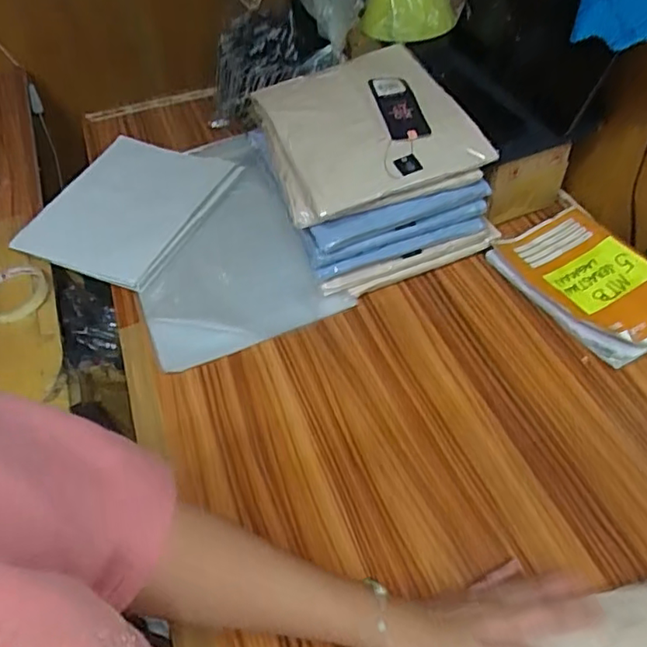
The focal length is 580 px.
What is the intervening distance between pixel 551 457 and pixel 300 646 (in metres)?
0.291

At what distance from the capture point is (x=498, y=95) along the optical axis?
2.906 feet

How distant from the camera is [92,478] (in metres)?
0.333

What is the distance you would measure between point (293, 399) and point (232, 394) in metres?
0.067

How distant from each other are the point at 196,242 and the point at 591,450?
0.514 metres

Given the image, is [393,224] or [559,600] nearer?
[559,600]

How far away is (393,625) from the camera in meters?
0.404

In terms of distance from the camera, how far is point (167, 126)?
3.378ft

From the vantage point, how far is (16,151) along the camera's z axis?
4.453 feet

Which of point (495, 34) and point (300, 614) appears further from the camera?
point (495, 34)

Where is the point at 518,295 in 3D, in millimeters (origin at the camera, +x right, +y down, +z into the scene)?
(225, -32, 677)

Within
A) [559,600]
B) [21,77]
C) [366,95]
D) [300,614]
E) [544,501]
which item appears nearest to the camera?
[300,614]

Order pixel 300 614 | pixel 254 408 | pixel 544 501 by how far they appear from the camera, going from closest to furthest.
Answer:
1. pixel 300 614
2. pixel 544 501
3. pixel 254 408

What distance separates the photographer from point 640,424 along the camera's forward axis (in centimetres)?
57.3

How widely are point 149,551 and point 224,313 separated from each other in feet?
1.158

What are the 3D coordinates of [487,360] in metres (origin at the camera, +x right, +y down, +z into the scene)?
(0.174, 0.039, 0.622)

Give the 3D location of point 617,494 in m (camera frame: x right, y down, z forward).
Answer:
(0.270, 0.157, 0.543)

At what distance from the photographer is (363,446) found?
0.579 meters

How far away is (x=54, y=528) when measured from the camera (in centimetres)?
28.2

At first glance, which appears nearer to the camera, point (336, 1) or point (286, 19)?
point (336, 1)

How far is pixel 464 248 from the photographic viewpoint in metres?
0.708

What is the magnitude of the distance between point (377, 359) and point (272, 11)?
1.832ft

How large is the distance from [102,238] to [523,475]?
57.5 centimetres
